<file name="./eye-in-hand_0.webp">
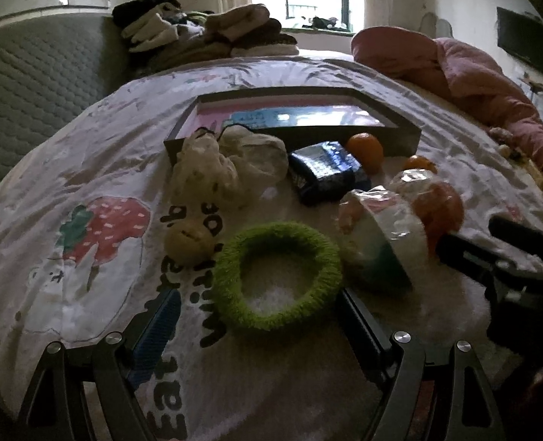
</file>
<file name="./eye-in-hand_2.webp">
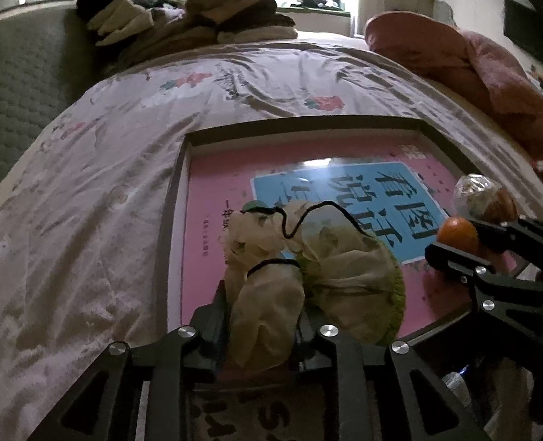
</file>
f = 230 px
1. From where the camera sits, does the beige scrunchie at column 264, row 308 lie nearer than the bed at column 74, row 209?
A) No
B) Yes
B
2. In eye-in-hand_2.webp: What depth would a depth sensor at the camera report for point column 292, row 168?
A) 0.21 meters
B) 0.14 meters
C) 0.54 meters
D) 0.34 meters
A
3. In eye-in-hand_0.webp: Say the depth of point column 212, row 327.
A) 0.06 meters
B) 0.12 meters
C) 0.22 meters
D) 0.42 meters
B
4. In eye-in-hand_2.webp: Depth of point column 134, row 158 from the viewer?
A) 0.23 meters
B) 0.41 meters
A
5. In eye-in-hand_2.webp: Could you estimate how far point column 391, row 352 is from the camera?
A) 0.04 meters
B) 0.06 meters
B
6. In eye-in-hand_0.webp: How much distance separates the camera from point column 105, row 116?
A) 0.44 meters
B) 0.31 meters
A
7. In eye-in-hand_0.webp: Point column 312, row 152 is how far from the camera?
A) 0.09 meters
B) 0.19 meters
B
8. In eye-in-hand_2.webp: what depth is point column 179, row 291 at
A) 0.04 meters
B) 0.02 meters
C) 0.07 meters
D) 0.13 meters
D
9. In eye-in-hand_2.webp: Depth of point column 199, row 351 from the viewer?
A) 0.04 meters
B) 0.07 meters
B
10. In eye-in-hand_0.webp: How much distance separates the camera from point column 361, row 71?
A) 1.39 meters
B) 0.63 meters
B
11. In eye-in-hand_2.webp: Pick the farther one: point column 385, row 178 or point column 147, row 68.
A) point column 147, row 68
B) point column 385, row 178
A
